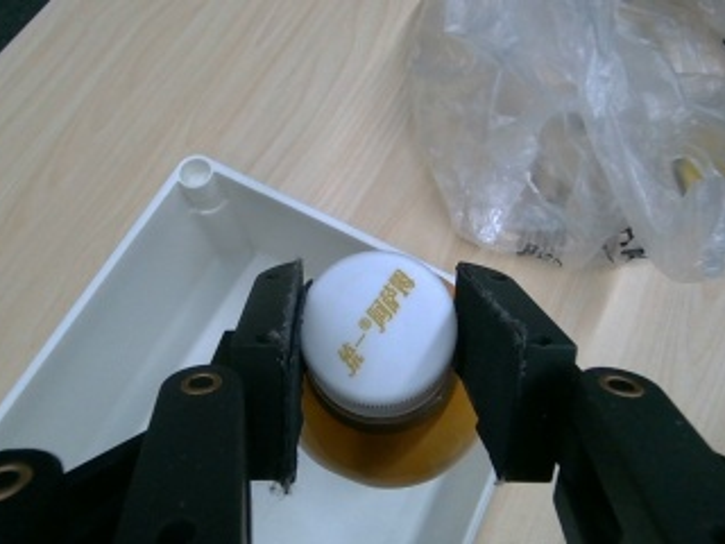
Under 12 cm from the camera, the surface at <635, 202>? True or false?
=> false
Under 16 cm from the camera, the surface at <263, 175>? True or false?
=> false
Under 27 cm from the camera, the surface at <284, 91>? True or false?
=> false
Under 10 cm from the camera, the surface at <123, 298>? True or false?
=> false
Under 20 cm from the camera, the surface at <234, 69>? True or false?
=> false
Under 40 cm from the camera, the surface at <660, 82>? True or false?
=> true
